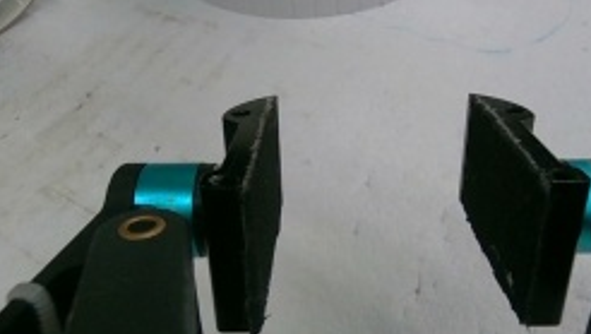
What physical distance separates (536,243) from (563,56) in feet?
0.485

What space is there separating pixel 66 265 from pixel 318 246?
0.097 metres

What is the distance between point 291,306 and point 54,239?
0.288 feet

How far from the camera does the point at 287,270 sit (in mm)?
162

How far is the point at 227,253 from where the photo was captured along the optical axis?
84 mm

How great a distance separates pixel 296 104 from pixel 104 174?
0.076 metres

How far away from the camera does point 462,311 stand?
145 millimetres

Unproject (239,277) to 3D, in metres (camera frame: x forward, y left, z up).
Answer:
(0.086, 0.009, -0.018)

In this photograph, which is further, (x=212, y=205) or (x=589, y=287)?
(x=589, y=287)

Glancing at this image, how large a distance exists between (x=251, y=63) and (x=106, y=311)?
0.564 ft

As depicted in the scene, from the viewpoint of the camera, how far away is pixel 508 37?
211mm

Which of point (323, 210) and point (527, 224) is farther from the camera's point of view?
point (323, 210)

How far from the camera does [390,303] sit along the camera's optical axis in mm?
150

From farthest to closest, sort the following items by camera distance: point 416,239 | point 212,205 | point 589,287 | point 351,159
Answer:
point 351,159 → point 416,239 → point 589,287 → point 212,205

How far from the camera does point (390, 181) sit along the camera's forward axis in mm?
176

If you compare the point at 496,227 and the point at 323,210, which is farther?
the point at 323,210

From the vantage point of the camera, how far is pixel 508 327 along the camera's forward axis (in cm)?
14.1

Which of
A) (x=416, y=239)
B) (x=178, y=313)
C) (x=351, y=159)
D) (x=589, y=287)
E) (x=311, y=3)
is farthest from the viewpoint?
(x=311, y=3)

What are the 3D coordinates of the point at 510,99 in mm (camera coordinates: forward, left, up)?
(190, -81, 25)

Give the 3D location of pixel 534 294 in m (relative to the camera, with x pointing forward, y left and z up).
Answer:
(0.084, -0.040, -0.021)

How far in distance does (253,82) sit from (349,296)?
0.333 feet

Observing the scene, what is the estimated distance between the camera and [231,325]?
0.089 metres

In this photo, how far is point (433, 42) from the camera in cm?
21.5
